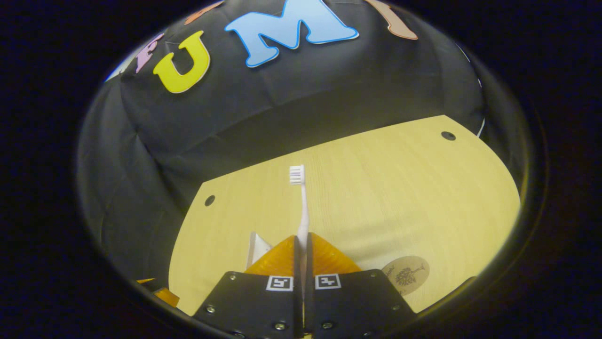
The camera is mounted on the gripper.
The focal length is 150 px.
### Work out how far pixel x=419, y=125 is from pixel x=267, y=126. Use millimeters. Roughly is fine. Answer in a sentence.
Pixel x=267, y=126 lies at a distance from pixel x=419, y=125 of about 496 millimetres.

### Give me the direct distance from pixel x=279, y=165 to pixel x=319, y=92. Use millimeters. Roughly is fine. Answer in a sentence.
Pixel x=319, y=92 lies at a distance from pixel x=279, y=165 of about 279 millimetres.

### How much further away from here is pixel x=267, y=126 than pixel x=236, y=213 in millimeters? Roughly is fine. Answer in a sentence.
The offset in depth of pixel x=267, y=126 relative to pixel x=236, y=213 is 80 millimetres.

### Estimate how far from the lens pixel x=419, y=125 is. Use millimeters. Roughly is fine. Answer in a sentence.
The picture puts pixel x=419, y=125 at a depth of 346 millimetres.

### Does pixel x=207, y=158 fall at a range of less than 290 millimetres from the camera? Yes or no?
No.

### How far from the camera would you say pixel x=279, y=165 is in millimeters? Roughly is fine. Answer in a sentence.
The estimated depth of pixel x=279, y=165 from the camera is 484 millimetres.

